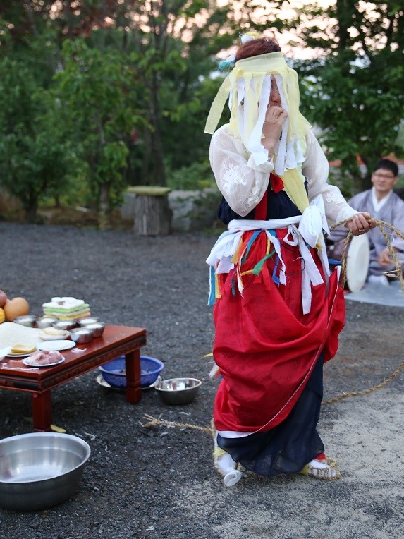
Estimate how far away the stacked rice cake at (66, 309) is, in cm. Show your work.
Edge pixels: (42, 308), (89, 308)
Physical span ≈ 25.8 cm
Span in the image = 89 - 42 = 47 px
Focal length ≈ 720 px
Depth = focal length × physical span / span in the image = 720 × 25.8 / 47 = 395.2 cm
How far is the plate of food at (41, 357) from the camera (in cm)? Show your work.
Edge pixels: (23, 359), (65, 359)
Physical span ≈ 19.0 cm
Span in the image = 65 - 23 = 42 px
Depth = focal length × physical span / span in the image = 720 × 19.0 / 42 = 325.7 cm
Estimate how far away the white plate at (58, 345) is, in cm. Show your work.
Edge pixels: (36, 346), (75, 344)
Physical span ≈ 19.1 cm
Span in the image = √((75 - 36)² + (346 - 344)²) = 39 px
Depth = focal length × physical span / span in the image = 720 × 19.1 / 39 = 352.6 cm
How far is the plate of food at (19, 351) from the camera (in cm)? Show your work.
Edge pixels: (8, 350), (36, 350)
Physical span ≈ 12.7 cm
Span in the image = 36 - 8 = 28 px
Depth = focal length × physical span / span in the image = 720 × 12.7 / 28 = 326.6 cm
